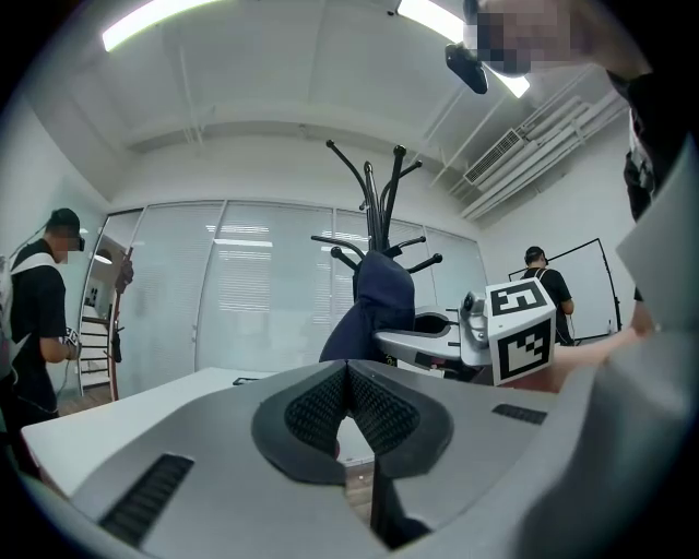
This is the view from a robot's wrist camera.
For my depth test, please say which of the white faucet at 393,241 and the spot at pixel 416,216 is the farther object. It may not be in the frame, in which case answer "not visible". not visible
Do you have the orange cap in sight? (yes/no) no
So how far away from us is the spot at pixel 450,368 in this picture? Give it in cm. 14.5
what is distance of the spot at pixel 218,185 to the camera
Give it in cm. 123.7
